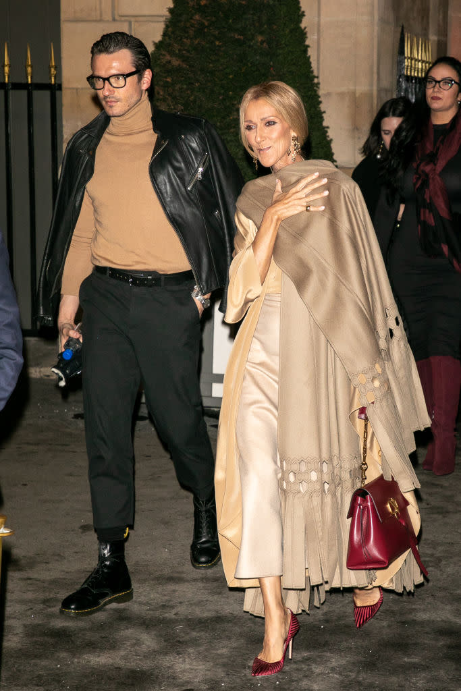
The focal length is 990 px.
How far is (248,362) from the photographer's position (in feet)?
12.9

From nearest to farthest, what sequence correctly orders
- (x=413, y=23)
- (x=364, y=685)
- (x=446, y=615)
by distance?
1. (x=364, y=685)
2. (x=446, y=615)
3. (x=413, y=23)

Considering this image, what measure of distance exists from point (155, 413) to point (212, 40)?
4.03 m

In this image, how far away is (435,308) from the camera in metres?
6.43

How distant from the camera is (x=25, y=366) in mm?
9242

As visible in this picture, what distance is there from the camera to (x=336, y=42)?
8.52 meters

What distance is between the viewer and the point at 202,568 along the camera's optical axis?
482 cm

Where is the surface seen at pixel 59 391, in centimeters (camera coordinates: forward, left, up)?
(877, 151, -41)

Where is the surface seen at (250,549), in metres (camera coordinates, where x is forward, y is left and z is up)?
(3.73, -0.07, -0.77)

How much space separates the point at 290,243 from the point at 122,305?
37.5 inches

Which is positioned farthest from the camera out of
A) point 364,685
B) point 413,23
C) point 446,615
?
point 413,23

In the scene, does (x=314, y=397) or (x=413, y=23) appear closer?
(x=314, y=397)

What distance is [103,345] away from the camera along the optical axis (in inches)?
175

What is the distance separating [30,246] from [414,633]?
7239mm

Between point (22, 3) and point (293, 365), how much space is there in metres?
8.05

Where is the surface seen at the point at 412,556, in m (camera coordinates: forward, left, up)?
(4.12, -0.76, -0.88)

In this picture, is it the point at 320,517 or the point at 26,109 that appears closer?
the point at 320,517

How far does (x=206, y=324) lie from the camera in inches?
313

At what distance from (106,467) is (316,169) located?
1.61m

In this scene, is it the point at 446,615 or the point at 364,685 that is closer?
the point at 364,685

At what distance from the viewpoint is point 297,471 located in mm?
3816

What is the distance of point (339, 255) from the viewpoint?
385cm

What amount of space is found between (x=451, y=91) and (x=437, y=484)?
249 centimetres
